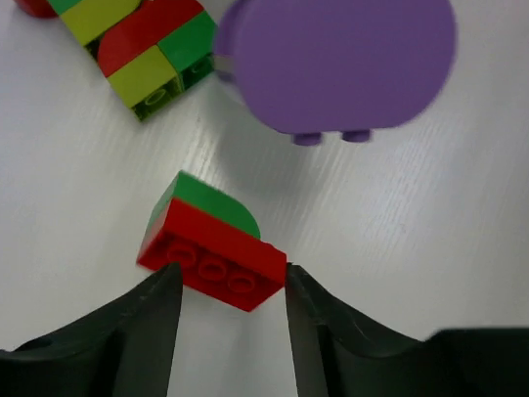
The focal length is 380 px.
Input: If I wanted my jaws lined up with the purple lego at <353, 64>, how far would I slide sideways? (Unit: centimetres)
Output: 3.4 centimetres right
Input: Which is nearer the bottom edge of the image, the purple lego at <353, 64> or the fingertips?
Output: the fingertips
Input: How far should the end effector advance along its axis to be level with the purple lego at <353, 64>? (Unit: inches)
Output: 0.5 inches
